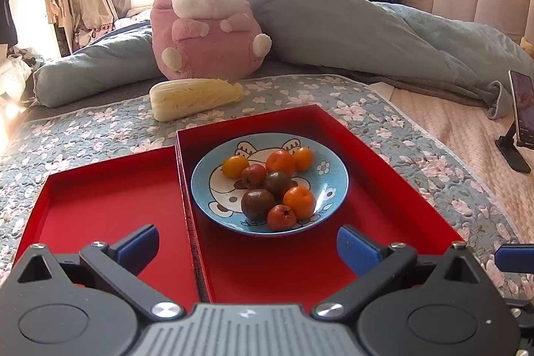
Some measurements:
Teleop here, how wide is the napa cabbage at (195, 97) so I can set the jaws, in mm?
~73 mm
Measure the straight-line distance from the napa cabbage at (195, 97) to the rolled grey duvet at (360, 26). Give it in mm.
~512 mm
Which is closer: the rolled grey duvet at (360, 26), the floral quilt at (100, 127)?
the floral quilt
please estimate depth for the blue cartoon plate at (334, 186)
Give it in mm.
~350 mm
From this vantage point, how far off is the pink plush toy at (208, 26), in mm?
~641 mm
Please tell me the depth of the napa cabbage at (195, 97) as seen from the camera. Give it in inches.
~21.7 in
